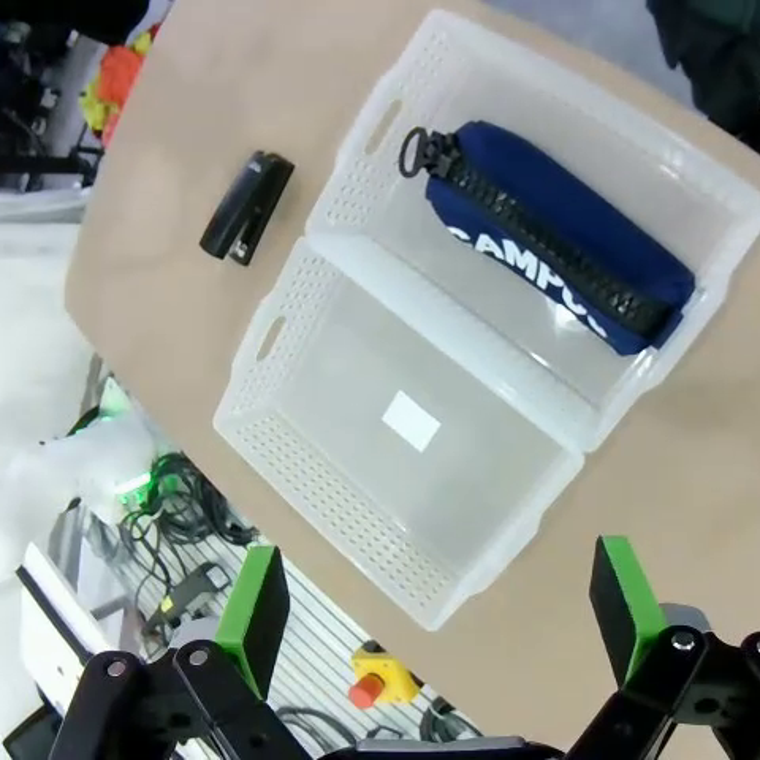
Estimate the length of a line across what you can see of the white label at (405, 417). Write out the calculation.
True size ~ 5.0 cm
Edges: (389, 404), (431, 438)
Apparent size = sqrt((431 - 389)**2 + (438 - 404)**2) = 54 px
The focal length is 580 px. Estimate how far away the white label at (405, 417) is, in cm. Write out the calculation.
Distance from the camera = focal length * true size / apparent size = 580 * 5.0 / 54 = 53.7 cm
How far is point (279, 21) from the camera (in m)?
0.513
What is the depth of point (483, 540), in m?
0.513
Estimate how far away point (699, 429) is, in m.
0.419
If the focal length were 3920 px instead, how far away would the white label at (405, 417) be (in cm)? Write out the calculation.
Distance from the camera = focal length * true size / apparent size = 3920 * 5.0 / 54 = 363.0 cm
